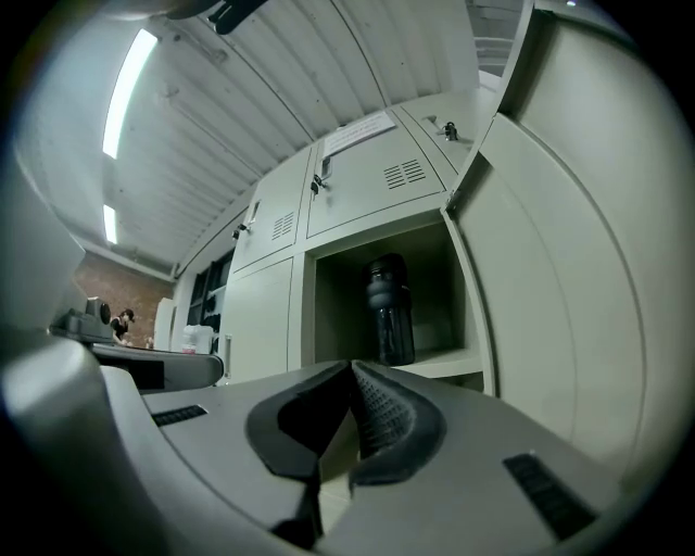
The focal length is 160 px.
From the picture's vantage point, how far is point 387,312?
10.99 inches

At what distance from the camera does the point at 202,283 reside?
2851 mm

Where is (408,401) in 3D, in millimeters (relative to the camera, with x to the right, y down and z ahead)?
(26, 55, 61)

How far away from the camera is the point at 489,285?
15.4 centimetres

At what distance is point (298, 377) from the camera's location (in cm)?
8.0

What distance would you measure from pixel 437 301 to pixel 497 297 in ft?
1.430

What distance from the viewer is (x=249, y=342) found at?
31.5cm

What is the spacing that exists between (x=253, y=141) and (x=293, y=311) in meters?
2.001

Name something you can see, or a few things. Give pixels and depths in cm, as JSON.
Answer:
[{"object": "bottle", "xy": [389, 312], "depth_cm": 27.7}]

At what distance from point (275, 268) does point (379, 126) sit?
47.6 cm

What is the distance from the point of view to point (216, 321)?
209.0 centimetres

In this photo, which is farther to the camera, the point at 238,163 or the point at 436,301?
the point at 238,163

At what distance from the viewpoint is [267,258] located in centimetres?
37.5

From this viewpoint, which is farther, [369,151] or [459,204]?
[369,151]

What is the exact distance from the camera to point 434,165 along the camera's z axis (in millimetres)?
245

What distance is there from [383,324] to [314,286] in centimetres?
14.5

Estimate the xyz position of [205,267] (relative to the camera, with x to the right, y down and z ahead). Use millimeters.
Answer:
(-3170, -238, 2928)

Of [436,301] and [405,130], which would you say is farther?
[436,301]
